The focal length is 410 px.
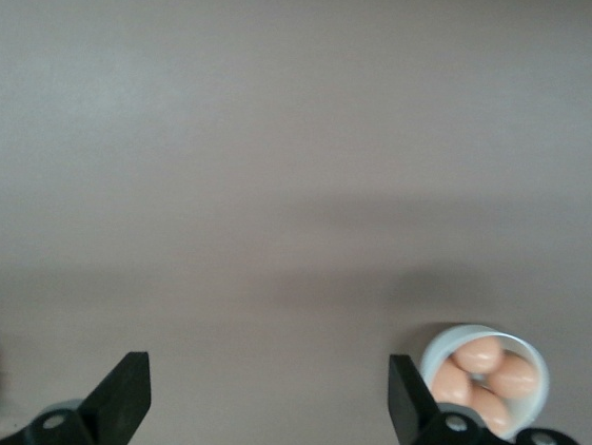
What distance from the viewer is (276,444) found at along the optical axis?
448 mm

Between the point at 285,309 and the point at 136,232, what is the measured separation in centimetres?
16.8

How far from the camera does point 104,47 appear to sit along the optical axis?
0.37 m

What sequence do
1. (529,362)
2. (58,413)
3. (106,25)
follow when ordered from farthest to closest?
(529,362)
(106,25)
(58,413)

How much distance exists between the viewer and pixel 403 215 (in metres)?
0.41

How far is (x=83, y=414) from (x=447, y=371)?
0.36 m

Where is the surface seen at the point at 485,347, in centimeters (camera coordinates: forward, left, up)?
(38.7, -18.0, -11.9)

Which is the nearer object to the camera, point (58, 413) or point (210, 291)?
point (58, 413)

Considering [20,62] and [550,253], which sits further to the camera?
[550,253]

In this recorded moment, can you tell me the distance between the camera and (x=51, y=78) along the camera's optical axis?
0.37m

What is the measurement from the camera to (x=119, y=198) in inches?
15.54

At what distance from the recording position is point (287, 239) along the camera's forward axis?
16.05 inches

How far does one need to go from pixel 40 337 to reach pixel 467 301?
17.42 inches

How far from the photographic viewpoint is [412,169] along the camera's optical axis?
0.40m

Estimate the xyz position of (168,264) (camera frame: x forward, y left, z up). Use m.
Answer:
(0.408, 0.128, -0.041)

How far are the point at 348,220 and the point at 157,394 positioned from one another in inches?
10.71

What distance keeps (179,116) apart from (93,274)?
0.591 feet

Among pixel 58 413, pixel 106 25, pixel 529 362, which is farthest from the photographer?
pixel 529 362

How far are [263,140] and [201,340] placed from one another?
0.700 feet

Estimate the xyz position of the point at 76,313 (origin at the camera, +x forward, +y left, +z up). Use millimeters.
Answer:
(415, 223, -93)

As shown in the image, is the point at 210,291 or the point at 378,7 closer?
the point at 378,7

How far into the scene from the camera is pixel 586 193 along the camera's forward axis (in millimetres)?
410

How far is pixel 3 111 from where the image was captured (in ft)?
1.23
